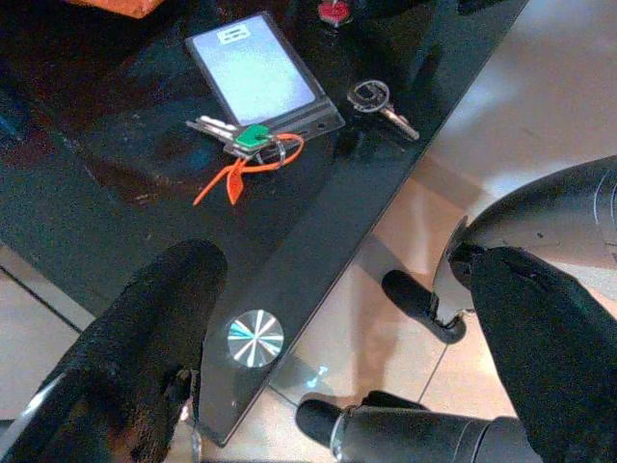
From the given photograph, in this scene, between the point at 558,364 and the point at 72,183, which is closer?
the point at 558,364

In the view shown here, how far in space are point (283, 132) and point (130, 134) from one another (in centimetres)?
9.0

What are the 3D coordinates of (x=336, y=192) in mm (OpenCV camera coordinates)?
(14, -23, 225)

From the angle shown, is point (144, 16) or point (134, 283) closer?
point (134, 283)

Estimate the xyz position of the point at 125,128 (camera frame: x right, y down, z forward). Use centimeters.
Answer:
(-10.9, -6.1, 23.1)

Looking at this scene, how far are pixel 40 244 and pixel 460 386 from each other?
74.0 centimetres

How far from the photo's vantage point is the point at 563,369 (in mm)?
67

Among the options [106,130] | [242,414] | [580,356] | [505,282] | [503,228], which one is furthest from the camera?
[503,228]

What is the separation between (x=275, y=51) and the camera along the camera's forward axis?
25.3cm

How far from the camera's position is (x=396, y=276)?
0.78m

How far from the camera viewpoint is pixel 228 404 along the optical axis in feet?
0.61

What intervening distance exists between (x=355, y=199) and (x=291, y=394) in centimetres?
57.2

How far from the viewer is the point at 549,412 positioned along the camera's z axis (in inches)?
2.77

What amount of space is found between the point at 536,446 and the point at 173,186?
7.84 inches

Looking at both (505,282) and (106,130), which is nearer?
(505,282)

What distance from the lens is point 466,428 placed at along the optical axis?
286mm

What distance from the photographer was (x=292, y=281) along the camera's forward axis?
207mm

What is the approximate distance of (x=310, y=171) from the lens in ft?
0.74

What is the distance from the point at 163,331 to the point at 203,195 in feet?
0.52

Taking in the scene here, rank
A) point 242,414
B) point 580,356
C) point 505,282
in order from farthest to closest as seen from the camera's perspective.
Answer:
1. point 242,414
2. point 505,282
3. point 580,356

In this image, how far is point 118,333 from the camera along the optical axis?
0.06 m

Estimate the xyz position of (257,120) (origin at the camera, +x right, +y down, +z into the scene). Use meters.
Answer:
(-0.032, -0.067, 0.232)

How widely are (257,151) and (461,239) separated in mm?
370
